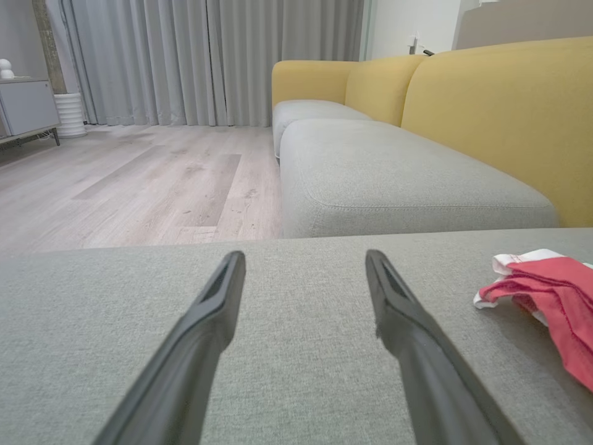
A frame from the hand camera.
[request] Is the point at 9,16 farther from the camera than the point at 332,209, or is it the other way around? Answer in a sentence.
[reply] The point at 9,16 is more distant.
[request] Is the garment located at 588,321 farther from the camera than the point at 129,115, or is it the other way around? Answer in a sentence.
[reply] The point at 129,115 is more distant.
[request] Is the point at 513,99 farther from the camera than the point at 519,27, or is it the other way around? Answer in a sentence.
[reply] The point at 519,27 is more distant.
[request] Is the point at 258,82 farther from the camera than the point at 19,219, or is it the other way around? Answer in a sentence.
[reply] The point at 258,82 is more distant.
